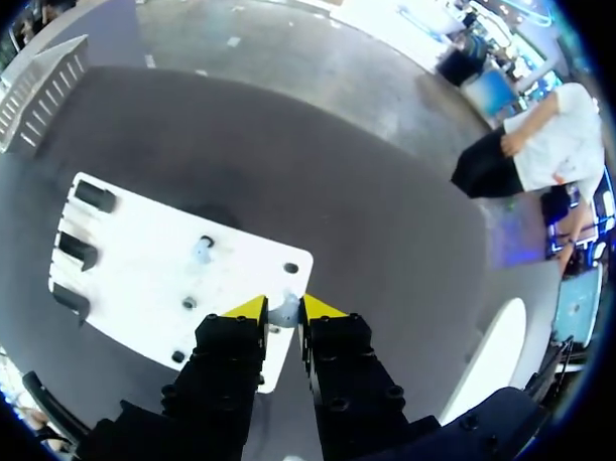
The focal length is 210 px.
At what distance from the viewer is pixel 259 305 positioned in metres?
0.099

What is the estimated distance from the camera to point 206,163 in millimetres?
190

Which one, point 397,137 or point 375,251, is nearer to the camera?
point 375,251

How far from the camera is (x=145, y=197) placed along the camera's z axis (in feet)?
0.546

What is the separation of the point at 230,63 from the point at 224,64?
0.136ft

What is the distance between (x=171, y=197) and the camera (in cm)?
17.6

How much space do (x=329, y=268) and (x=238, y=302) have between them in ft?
0.310

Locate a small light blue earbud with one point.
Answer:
(281, 309)

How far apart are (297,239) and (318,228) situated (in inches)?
0.93

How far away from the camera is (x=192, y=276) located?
168 millimetres

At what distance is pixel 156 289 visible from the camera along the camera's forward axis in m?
0.155

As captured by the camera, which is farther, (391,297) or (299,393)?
(391,297)

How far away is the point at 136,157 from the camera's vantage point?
0.543 ft

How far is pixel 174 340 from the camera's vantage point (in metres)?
0.153

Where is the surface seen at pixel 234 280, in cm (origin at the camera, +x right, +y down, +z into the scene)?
(-6.5, 4.5, 17.9)

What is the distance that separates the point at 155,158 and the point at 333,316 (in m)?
0.221

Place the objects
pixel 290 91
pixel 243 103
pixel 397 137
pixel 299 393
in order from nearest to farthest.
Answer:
pixel 299 393, pixel 243 103, pixel 290 91, pixel 397 137

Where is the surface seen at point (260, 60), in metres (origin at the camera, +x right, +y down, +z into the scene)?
(-0.298, -1.143, 1.076)

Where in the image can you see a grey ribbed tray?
(43, 87)
